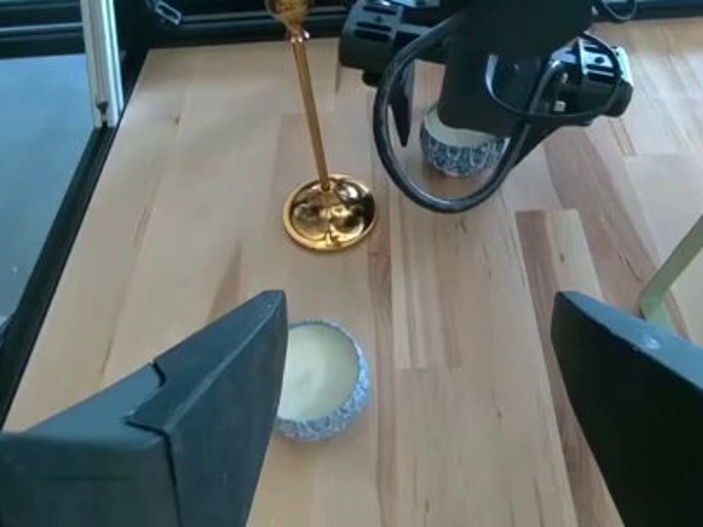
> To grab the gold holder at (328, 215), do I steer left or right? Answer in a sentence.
To reach the gold holder, the hand has to go left.
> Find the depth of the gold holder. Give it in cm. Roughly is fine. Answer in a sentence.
Along the camera's viewing axis, the gold holder is 39 centimetres out.
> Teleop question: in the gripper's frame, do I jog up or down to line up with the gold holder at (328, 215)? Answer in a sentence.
To aim directly at the gold holder at (328, 215), the end effector must shift, in its own frame, down.
